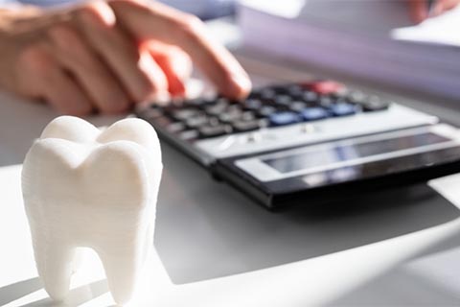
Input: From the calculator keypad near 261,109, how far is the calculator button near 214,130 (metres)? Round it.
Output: Somewhere around 0.05 m.
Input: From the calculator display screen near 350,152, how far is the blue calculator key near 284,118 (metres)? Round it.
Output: Somewhere around 0.06 m.
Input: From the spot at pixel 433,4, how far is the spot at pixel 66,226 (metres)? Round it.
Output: Somewhere around 0.41 m.
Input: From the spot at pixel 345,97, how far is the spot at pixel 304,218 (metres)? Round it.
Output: Somewhere around 0.14 m.
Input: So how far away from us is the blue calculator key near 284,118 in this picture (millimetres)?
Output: The camera is 528 mm from the blue calculator key near 284,118.
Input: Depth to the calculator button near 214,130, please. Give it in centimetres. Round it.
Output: Around 51 cm.
